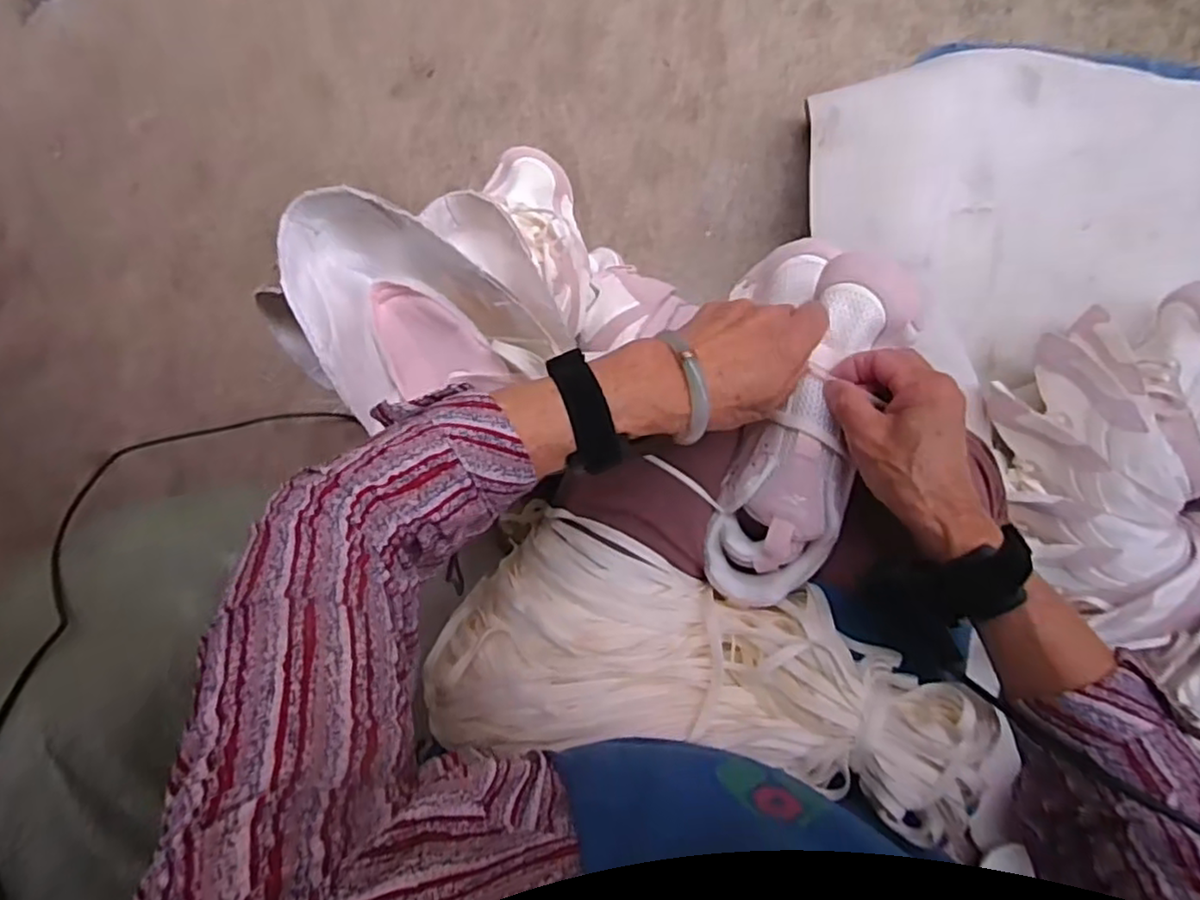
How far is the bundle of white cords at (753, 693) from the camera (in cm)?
46.7
